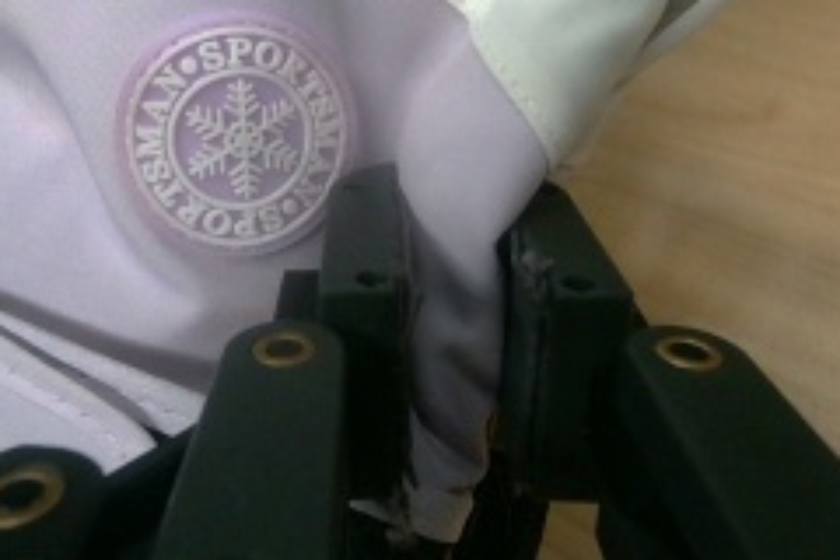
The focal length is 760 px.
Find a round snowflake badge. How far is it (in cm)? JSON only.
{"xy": [239, 141], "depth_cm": 8.9}
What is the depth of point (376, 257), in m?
0.079
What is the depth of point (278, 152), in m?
0.091
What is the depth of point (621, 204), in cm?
21.5
